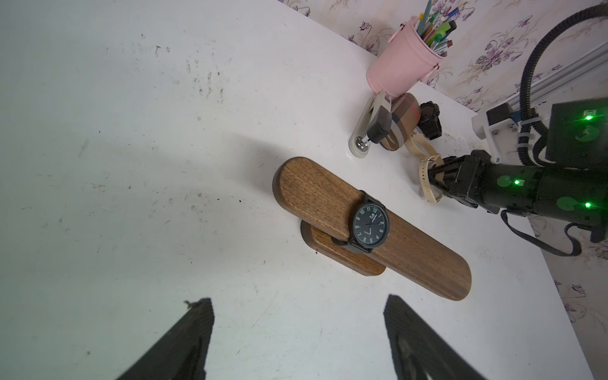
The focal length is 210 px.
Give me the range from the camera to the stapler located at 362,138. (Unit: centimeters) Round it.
Depth: 36cm.

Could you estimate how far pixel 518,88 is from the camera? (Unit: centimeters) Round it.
Maybe 66cm.

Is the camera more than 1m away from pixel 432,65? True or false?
False.

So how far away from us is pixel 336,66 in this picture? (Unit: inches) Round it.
Around 17in.

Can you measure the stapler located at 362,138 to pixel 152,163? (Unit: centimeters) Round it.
Somewhere around 29cm.

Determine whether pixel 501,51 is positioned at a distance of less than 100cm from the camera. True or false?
True.

